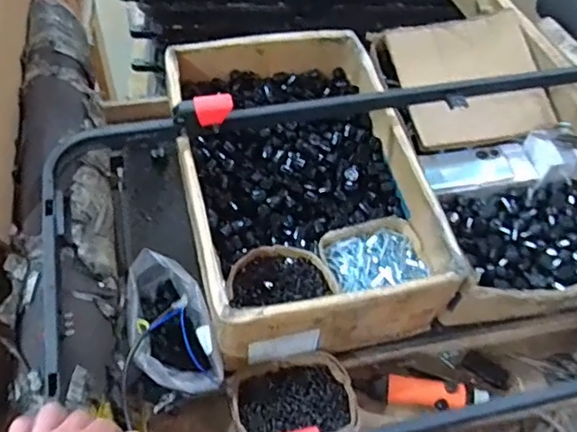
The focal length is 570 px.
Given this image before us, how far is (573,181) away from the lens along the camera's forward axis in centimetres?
104.8

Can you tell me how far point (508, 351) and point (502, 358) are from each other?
16 mm

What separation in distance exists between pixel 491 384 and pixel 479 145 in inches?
16.59

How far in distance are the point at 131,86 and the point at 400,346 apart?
1.442 metres

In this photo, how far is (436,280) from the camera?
779mm

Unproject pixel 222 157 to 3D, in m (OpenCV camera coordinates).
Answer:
(-0.113, -0.101, 0.985)

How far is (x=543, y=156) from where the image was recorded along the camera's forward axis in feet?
3.347

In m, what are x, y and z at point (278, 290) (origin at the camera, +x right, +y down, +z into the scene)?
(-0.015, 0.112, 0.862)

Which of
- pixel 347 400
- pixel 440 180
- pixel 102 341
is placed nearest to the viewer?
pixel 102 341

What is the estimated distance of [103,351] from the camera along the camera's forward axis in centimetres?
72.3

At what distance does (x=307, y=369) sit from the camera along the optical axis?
841mm

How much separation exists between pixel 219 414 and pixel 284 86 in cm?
60.0

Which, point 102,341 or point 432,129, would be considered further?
point 432,129

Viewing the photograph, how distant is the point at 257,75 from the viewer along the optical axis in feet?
3.512

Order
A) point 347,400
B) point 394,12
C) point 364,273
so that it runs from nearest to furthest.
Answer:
point 347,400, point 364,273, point 394,12

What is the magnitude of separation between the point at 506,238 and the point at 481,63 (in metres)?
0.342

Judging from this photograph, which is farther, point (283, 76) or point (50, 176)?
point (283, 76)

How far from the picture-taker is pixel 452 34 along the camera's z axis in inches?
44.15

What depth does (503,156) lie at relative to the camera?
1051 millimetres

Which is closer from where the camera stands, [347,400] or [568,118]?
[347,400]

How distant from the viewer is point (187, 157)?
84.4 cm

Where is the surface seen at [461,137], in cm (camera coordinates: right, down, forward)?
(31.1, -14.1, 104.1)

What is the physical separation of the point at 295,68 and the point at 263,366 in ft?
1.838
